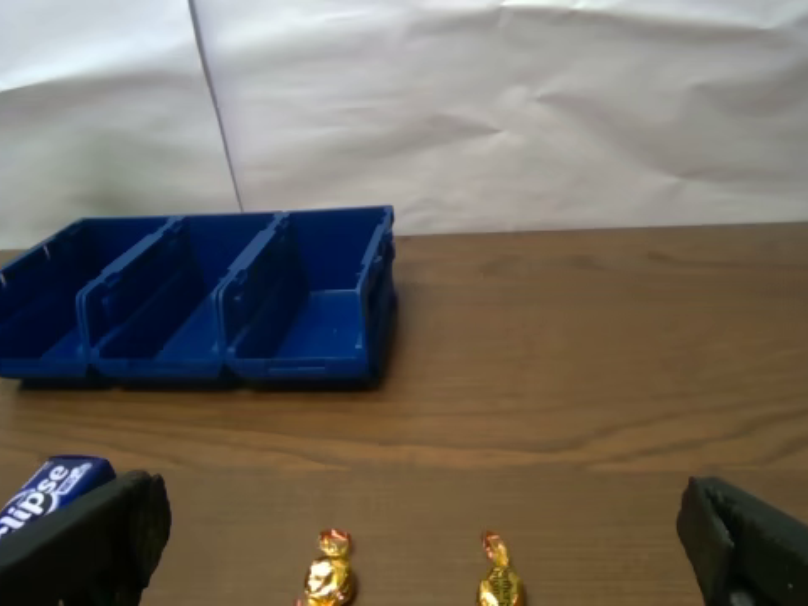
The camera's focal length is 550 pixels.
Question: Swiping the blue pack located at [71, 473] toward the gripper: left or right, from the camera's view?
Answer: right

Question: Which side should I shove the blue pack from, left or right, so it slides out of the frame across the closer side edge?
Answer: right

